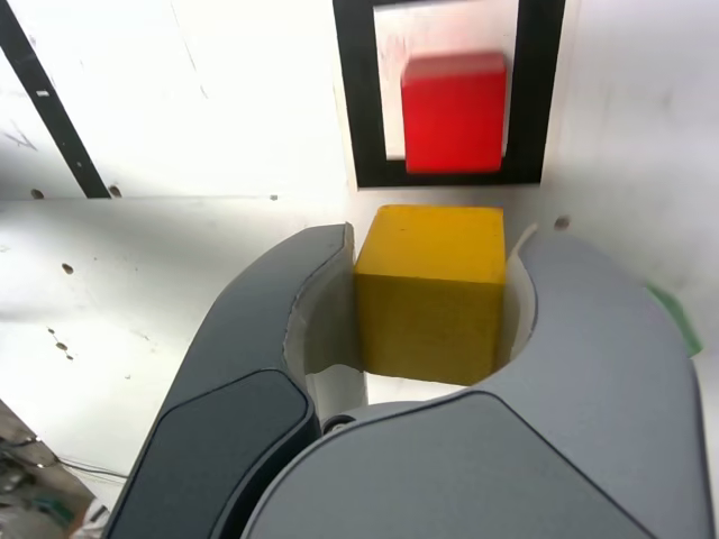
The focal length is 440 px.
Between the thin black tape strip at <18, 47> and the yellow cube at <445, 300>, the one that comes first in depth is the yellow cube.
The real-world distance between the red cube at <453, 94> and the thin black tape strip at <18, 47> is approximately 9 inches.
